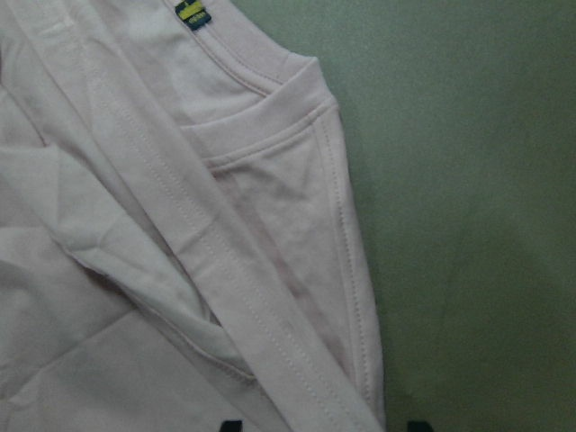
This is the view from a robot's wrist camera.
I need to know if the spot at (x=478, y=346) is closer than 30 cm to the camera. True or false?
True
Let me know the depth of the spot at (x=109, y=357). Answer in centimetres. Round it.
Around 18 cm
Depth estimate for the spot at (x=130, y=323), please. Answer in centimetres. Round it.
Around 18 cm
The spot at (x=259, y=309) to the spot at (x=478, y=346), how far in centimetres? Round it.
Around 9 cm
